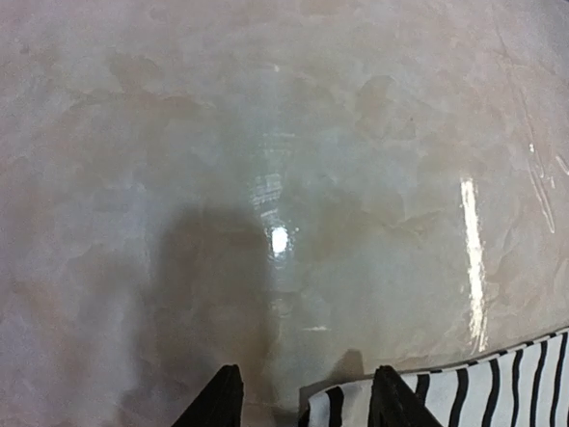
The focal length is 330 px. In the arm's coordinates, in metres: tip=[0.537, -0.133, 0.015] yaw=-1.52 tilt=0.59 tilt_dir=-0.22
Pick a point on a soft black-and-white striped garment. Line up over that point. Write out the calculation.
Soft black-and-white striped garment: at (543, 391)
Where the gripper would land: (299, 367)
Error right in the picture ≈ 0.130 m
Error up in the picture ≈ -0.038 m
Picture right, in the arm's axes = (cos(yaw), sin(yaw)) = (cos(-1.52), sin(-1.52)) = (0.051, -0.999)
Picture up, in the arm's axes = (-sin(yaw), cos(yaw)) = (0.999, 0.051)
Move = error right × picture right + error up × picture up = 0.130 × (0.051, -0.999) + (-0.038) × (0.999, 0.051) = (-0.031, -0.132) m
Goal = tip + move = (0.537, -0.133) + (-0.031, -0.132) = (0.506, -0.265) m
Length of the move = √((-0.031)² + (-0.132)²) = 0.136 m
Lined up before the move (within 0.02 m)? 0.136 ≥ 0.02, so no
